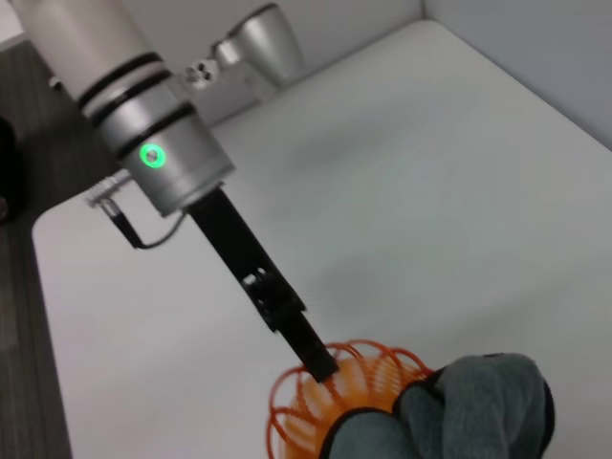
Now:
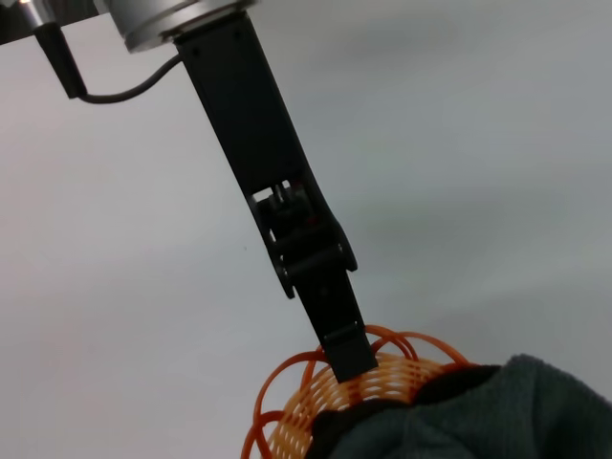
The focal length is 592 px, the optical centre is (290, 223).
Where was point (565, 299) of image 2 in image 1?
[490, 309]
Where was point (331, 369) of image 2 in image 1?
[311, 376]
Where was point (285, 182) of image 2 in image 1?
[260, 269]
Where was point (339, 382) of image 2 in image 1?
[318, 382]
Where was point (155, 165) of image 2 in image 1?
[183, 273]
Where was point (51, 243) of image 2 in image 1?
[118, 346]
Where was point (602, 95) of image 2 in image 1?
[491, 157]
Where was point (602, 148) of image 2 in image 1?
[497, 196]
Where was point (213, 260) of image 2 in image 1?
[237, 333]
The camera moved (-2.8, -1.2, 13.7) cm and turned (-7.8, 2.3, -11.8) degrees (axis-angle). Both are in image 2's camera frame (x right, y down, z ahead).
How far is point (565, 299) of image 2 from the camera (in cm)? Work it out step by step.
Match in image 1: (490, 309)
Lens distortion: small
Corrected for the turn = (490, 309) rotated by (7.8, -2.3, 11.8) degrees = (448, 263)
Shift in x = 448 - 565 = -117 px
Pixels from centre = 448 - 290 = 158 px
Depth = (focal length * move right - pixels from centre * move ahead) / shift = (592 * (-2.8) - 158 * 13.7) / (-117) = (-1657.6 - 2164.6) / (-117) = -3822.2 / (-117) = 32.7 cm
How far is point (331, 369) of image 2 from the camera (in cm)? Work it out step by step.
Match in image 1: (311, 376)
Lens distortion: small
Corrected for the turn = (311, 376) rotated by (7.8, -2.3, 11.8) degrees = (264, 292)
Shift in y = 292 - 369 = -77 px
Pixels from centre = 292 - 223 = 69 px
Depth = (focal length * move down - pixels from centre * move ahead) / shift = (592 * (-1.2) - 69 * 13.7) / (-77) = (-710.4 - 945.3) / (-77) = -1655.7 / (-77) = 21.5 cm
